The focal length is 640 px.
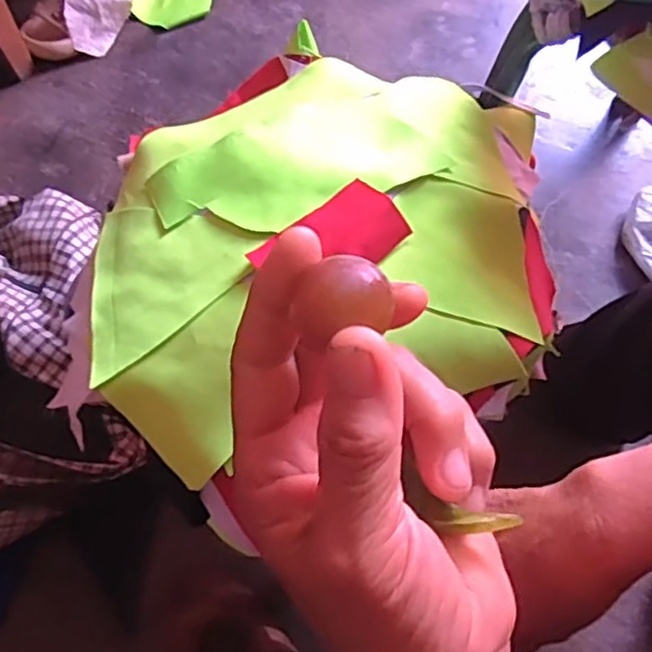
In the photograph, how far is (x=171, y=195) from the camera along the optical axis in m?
0.47

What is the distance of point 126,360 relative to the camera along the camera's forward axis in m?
0.43

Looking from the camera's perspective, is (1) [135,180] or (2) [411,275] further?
(1) [135,180]

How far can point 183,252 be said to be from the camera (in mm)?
449

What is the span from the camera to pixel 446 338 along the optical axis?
0.43m

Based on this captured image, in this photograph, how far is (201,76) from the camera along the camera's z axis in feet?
3.00

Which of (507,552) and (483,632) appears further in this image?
(507,552)

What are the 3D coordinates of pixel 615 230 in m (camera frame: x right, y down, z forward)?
(0.375, -0.125, 0.838)

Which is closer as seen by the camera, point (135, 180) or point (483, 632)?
point (483, 632)

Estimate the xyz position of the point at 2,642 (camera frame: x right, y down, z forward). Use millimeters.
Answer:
(-333, 323, 672)

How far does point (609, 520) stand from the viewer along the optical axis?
31.1cm

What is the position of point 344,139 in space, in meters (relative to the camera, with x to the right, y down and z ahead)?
(0.014, -0.138, 0.464)

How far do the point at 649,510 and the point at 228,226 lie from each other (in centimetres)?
30.2

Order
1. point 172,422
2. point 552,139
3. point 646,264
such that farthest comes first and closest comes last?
point 552,139, point 646,264, point 172,422

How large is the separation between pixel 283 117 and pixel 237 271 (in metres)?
0.14

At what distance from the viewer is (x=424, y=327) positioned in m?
0.43

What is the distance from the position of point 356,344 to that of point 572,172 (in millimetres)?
819

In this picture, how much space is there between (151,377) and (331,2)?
2.583ft

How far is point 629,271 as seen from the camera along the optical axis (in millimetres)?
823

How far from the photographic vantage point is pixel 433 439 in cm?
19.1

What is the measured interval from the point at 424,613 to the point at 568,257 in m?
0.75

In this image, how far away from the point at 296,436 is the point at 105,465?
51.4 cm

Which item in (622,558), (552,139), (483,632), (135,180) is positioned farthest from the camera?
(552,139)
